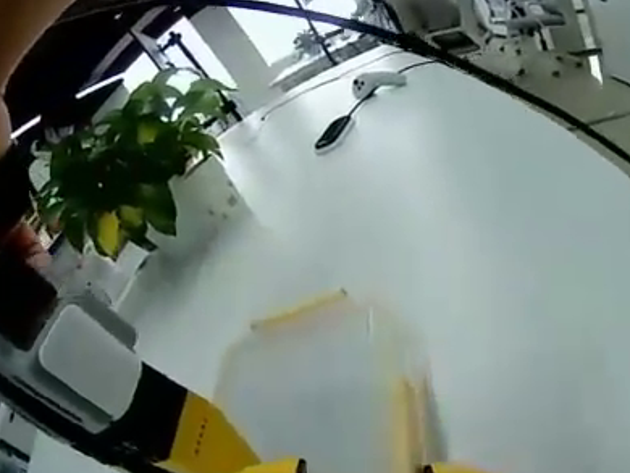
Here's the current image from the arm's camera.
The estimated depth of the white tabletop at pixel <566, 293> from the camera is 17.3 cm.
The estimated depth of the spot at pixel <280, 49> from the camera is 357.2 cm.
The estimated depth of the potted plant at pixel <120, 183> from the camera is 45.0 cm.
